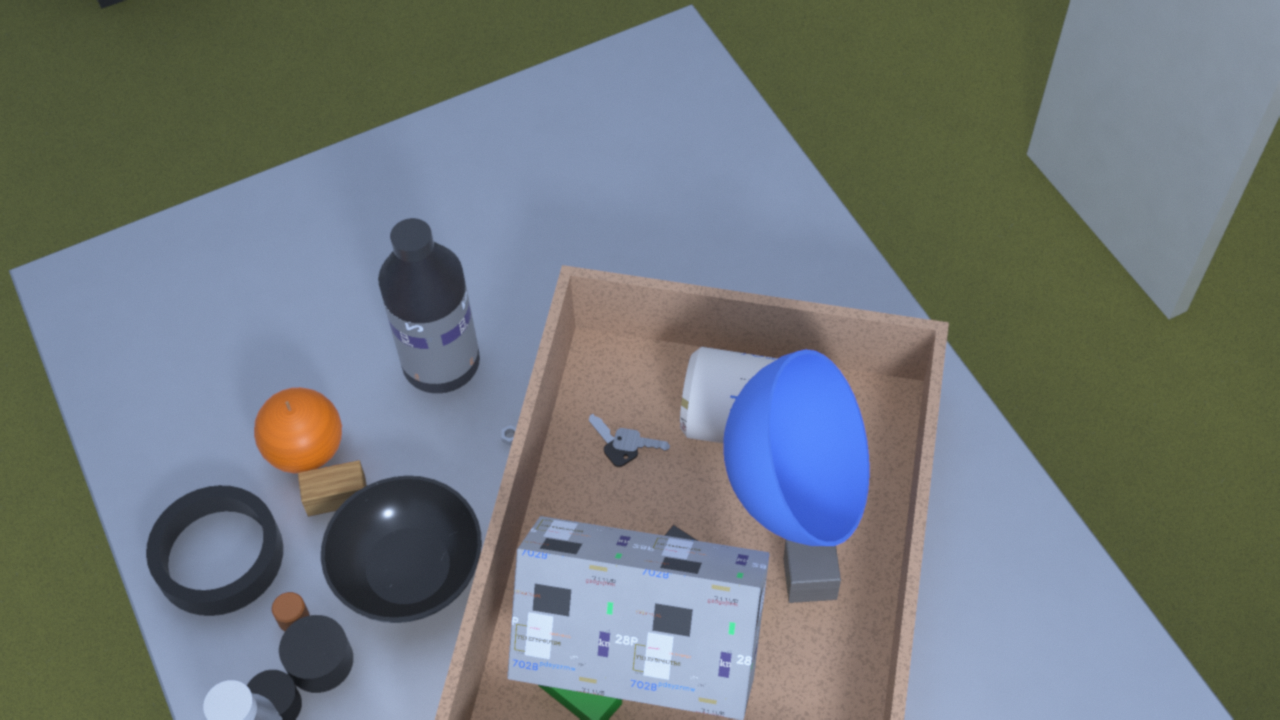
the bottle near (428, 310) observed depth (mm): 1149
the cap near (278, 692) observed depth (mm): 1085
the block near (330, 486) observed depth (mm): 1170
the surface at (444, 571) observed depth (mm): 1155
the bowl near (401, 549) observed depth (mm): 1165
